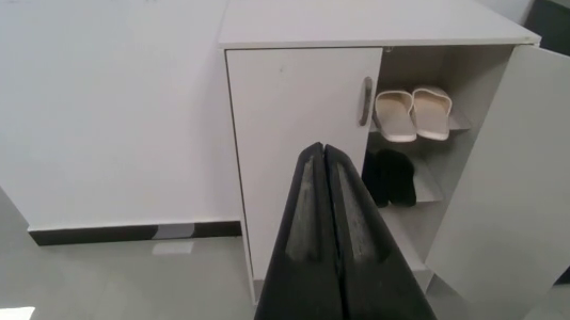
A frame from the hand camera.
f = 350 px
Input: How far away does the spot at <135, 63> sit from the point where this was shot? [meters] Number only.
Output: 0.728
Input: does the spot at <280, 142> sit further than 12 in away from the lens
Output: Yes
